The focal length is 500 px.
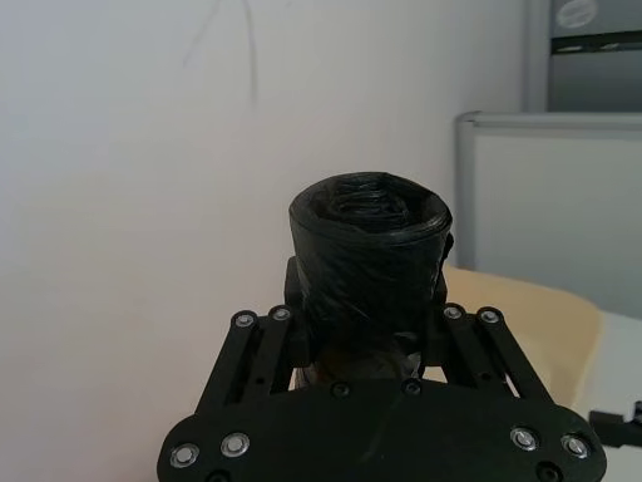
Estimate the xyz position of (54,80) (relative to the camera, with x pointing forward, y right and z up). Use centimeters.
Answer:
(34.7, -18.4, 11.1)

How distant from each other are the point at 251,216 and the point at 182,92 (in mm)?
147

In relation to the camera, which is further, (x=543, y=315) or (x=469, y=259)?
(x=469, y=259)

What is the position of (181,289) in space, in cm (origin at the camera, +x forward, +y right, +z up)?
(46.8, -13.0, -4.5)

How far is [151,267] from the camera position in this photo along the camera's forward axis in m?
0.44

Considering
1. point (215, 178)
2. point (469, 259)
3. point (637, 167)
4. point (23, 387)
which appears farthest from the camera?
point (469, 259)

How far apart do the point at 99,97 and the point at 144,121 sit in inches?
1.62

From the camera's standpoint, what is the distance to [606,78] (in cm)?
93.6

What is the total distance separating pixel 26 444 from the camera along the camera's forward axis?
37.2 cm

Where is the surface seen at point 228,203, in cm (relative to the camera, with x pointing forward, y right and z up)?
(49.8, -9.1, 3.7)

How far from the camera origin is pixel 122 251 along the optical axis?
0.41 meters

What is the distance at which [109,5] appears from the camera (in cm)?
36.4

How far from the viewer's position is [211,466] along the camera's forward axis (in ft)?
0.36

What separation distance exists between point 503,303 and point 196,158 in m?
0.40

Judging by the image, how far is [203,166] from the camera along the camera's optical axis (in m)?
0.46

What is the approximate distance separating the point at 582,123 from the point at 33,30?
655 mm

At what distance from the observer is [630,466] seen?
1.555ft

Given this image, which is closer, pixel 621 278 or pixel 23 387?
pixel 23 387

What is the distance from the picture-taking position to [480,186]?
0.81 m

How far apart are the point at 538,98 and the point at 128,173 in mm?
894

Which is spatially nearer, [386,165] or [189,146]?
[189,146]

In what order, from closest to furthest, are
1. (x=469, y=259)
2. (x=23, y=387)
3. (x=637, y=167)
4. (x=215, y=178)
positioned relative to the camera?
(x=23, y=387)
(x=215, y=178)
(x=637, y=167)
(x=469, y=259)

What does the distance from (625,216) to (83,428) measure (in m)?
0.72
